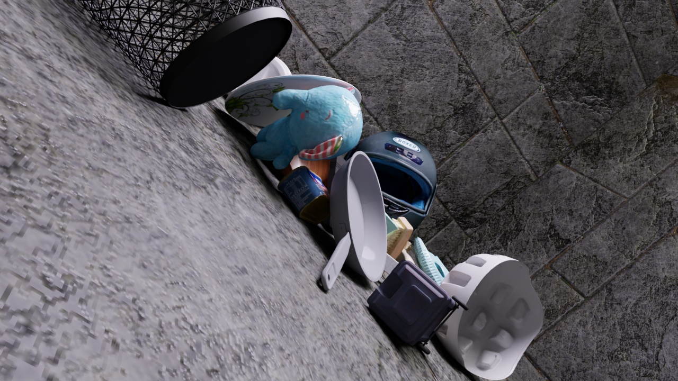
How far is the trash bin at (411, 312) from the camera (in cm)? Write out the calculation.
Edges: (367, 299), (429, 353)
Actual size across the line of sight ≈ 11.5 cm
Size in the image = √((429 - 367)² + (353 - 299)²) = 82 px
Focal length ≈ 490 px
Distance from the camera = focal length × actual size / size in the image = 490 × 11.5 / 82 = 68.7 cm
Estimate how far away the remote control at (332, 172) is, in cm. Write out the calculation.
Edges: (340, 155), (327, 232)
Actual size across the line of sight ≈ 13.6 cm
Size in the image = √((340 - 327)² + (232 - 155)²) = 78 px
Distance from the camera = focal length × actual size / size in the image = 490 × 13.6 / 78 = 85.4 cm
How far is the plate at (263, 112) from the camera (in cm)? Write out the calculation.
Edges: (227, 111), (347, 82)
Actual size across the line of sight ≈ 21.0 cm
Size in the image = √((347 - 227)² + (111 - 82)²) = 123 px
Distance from the camera = focal length × actual size / size in the image = 490 × 21.0 / 123 = 83.7 cm
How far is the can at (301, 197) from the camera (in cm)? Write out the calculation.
Edges: (290, 172), (326, 218)
Actual size across the line of sight ≈ 8.7 cm
Size in the image = √((326 - 290)² + (218 - 172)²) = 58 px
Distance from the camera = focal length × actual size / size in the image = 490 × 8.7 / 58 = 73.5 cm
